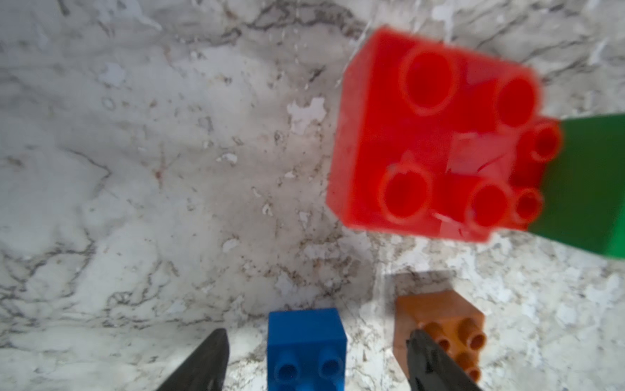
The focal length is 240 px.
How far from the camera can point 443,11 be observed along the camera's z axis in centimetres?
9.6

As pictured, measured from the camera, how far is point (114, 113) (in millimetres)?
86

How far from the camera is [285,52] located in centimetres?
9.0

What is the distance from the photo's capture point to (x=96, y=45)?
0.08 metres

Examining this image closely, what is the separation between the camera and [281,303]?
4.20 inches

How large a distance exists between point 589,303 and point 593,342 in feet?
0.09

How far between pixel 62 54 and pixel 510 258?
204 mm

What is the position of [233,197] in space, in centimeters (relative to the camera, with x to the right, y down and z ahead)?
(-3.2, 0.1, 9.6)

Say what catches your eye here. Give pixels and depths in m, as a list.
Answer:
- blue brick (305, 355): 0.088 m

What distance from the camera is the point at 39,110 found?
0.08 m

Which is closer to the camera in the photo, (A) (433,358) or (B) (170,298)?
(A) (433,358)

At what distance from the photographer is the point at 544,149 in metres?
0.06

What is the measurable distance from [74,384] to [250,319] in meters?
0.08

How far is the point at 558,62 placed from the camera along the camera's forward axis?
10.6 centimetres

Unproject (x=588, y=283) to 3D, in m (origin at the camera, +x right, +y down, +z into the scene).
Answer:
(0.158, 0.047, 0.131)

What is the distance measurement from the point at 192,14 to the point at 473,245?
14.9 centimetres

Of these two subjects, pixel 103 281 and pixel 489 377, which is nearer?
pixel 103 281

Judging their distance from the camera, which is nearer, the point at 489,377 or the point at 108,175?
the point at 108,175
